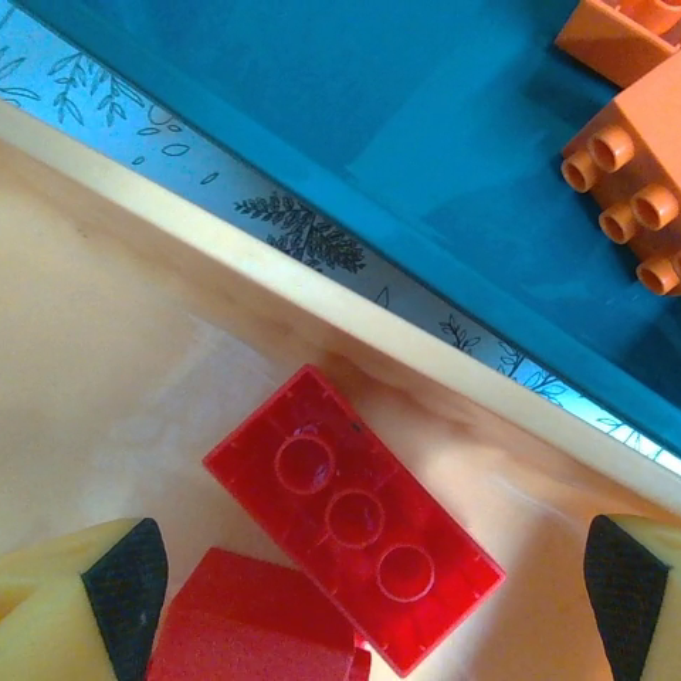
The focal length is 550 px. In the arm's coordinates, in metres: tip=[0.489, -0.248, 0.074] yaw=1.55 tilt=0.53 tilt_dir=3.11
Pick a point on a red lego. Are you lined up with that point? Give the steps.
Red lego: pixel (352, 518)
Spot straight below the gripper: (373, 511)
Error right in the picture ≈ -0.004 m
Error up in the picture ≈ -0.002 m
Picture right, in the arm's axes = (cos(yaw), sin(yaw)) = (cos(1.55), sin(1.55)) = (0.021, 1.000)
Picture up, in the arm's axes = (-sin(yaw), cos(yaw)) = (-1.000, 0.021)
Move = error right · picture right + error up · picture up = -0.004 · (0.021, 1.000) + (-0.002) · (-1.000, 0.021) = (0.002, -0.004) m
New position = tip + move = (0.489, -0.248) + (0.002, -0.004) = (0.491, -0.252) m
Length of the move = √(0.002² + (-0.004)²) = 0.004 m
Lined up (within 0.02 m)? 0.004 < 0.02, so yes
